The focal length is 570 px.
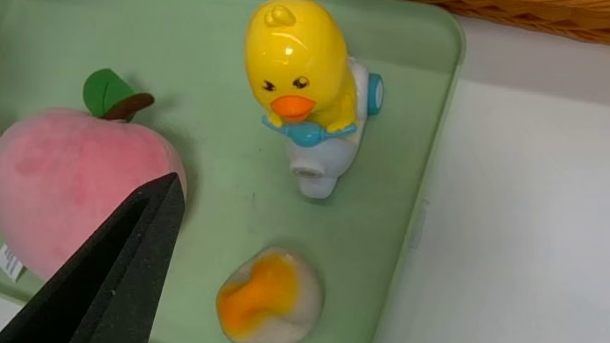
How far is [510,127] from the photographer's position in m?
0.35

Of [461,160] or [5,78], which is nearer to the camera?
[461,160]

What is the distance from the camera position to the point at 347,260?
0.35 meters

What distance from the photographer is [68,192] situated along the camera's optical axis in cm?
32.0

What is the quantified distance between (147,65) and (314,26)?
8.30 inches

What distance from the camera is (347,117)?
12.64 inches

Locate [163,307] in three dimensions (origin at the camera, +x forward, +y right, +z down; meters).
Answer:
(0.370, -0.091, 0.089)

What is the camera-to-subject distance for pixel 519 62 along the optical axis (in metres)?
0.37

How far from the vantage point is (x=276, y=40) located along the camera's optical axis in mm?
273

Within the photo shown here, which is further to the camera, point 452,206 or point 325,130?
point 452,206

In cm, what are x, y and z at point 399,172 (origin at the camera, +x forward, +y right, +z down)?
(35.9, 6.1, 0.1)

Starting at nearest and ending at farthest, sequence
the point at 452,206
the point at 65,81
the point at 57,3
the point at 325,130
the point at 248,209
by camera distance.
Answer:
the point at 325,130 < the point at 452,206 < the point at 248,209 < the point at 65,81 < the point at 57,3

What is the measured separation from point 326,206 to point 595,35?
19.9 cm

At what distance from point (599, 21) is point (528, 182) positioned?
3.99 inches

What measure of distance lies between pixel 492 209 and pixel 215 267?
0.588 feet

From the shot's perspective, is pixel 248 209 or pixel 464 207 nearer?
pixel 464 207

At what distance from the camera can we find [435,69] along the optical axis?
0.38 m

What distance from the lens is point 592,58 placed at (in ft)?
1.16

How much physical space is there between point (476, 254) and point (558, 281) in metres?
0.05

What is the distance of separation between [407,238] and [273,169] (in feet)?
0.34

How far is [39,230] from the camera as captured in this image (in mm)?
328

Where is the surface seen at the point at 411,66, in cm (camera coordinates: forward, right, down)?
(38.4, 7.3, -7.0)

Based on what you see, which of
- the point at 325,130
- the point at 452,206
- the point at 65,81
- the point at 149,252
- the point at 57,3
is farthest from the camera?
the point at 57,3
